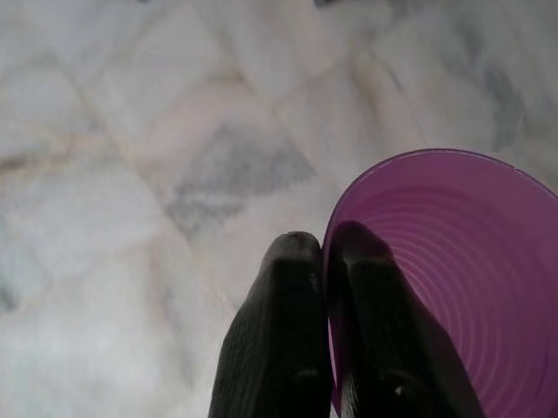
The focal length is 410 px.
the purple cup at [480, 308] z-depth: 5.0 inches.
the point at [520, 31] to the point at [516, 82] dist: 4.0 inches.
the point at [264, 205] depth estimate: 28.1 inches.
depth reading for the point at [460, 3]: 30.9 inches.
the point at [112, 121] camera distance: 31.1 inches.
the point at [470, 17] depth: 30.7 inches.
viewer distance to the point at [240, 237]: 27.8 inches.
